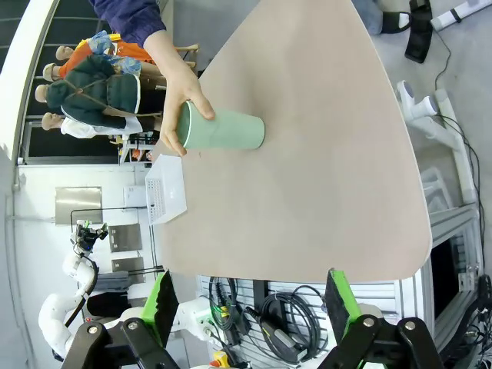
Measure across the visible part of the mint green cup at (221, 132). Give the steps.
Real size ≈ 6.8 cm
Opposite edges: (221, 110), (221, 147)
Size in the image = 147 - 110 = 37 px
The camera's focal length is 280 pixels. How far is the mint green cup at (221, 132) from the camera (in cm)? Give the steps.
Depth = focal length * real size / size in the image = 280 * 6.8 / 37 = 51.5 cm
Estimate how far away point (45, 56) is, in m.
3.78
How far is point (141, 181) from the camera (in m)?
4.42
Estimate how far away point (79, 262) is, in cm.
110.0
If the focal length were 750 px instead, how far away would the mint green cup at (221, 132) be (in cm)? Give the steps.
Depth = focal length * real size / size in the image = 750 * 6.8 / 37 = 137.8 cm
